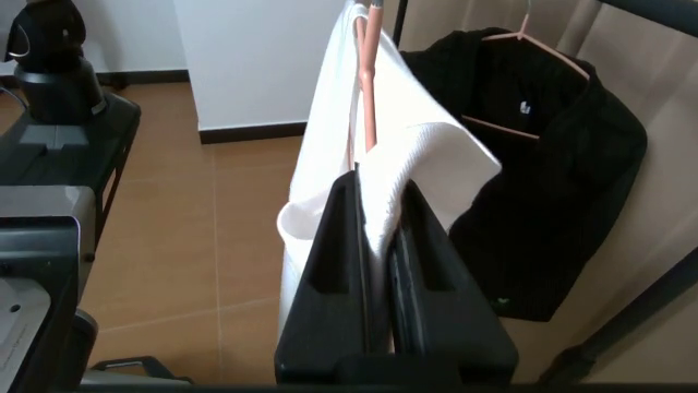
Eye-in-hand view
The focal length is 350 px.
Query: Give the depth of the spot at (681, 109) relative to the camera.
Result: 50.6 centimetres
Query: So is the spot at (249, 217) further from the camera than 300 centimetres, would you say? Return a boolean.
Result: false
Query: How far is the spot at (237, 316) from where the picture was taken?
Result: 122.6 centimetres
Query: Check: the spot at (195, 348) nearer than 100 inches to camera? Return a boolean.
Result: true
